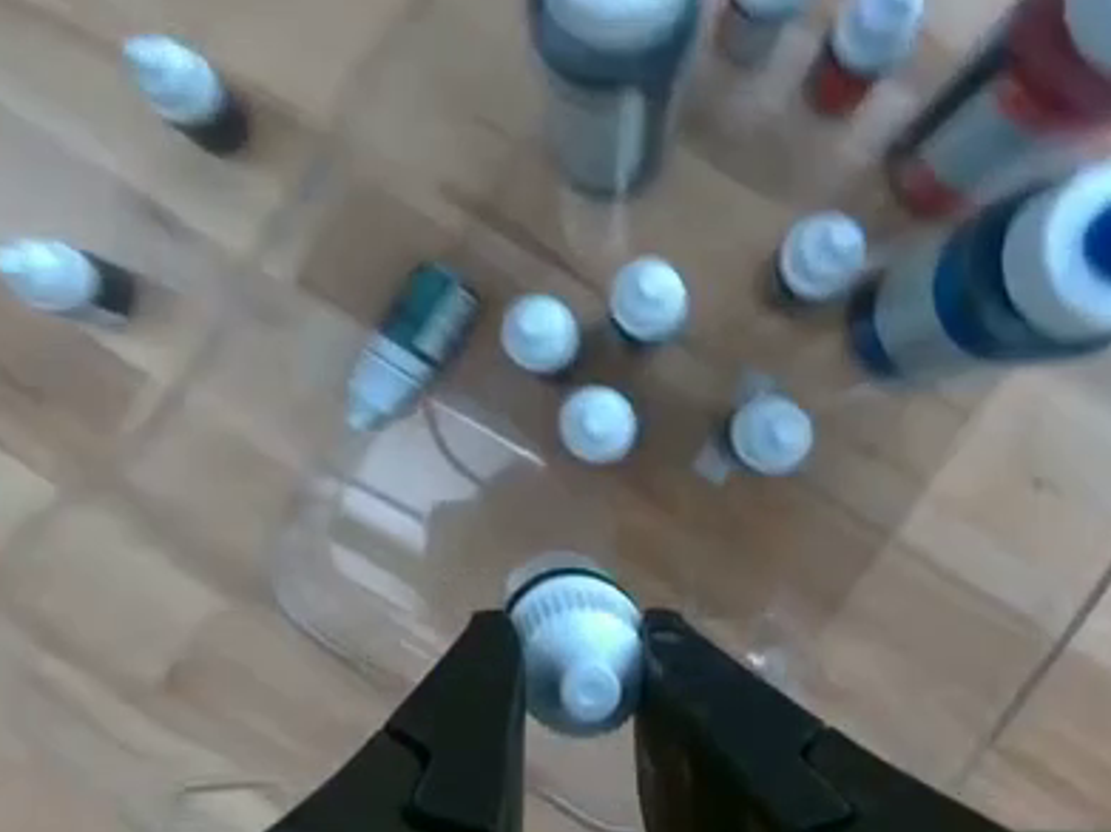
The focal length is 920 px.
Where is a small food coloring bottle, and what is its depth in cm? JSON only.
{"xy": [569, 660], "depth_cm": 9.9}
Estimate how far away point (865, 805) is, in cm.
6.2
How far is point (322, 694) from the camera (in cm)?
26.8
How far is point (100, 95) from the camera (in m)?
0.27
